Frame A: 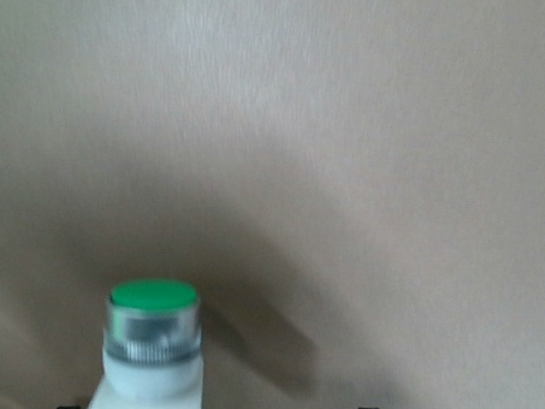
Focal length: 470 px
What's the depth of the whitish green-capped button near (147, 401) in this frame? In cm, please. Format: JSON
{"result_cm": 11.5}
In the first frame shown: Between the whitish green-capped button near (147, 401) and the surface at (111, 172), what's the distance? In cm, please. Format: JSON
{"result_cm": 6.8}
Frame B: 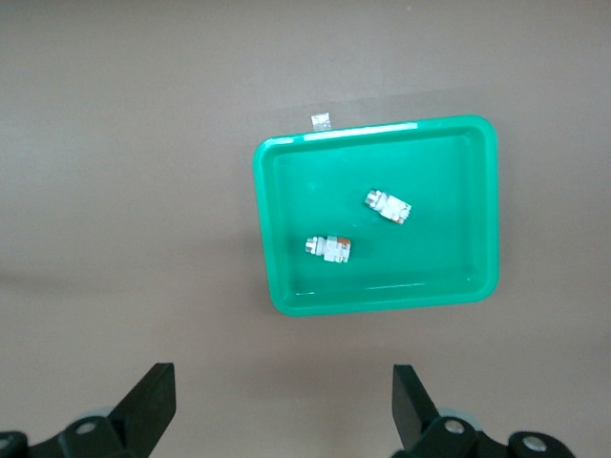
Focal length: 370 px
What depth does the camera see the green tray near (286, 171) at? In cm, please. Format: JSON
{"result_cm": 54.8}
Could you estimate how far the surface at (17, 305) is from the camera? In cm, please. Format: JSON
{"result_cm": 62.5}
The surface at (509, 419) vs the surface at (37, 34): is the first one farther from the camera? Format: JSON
{"result": true}
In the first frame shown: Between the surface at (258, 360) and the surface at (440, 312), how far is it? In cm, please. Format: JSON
{"result_cm": 6.5}
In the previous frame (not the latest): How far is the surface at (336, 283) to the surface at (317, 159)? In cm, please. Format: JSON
{"result_cm": 4.2}
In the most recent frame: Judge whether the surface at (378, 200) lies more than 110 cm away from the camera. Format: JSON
{"result": false}
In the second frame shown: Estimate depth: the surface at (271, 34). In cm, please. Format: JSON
{"result_cm": 50.4}
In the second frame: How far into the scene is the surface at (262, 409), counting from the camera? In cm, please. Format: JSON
{"result_cm": 64.1}
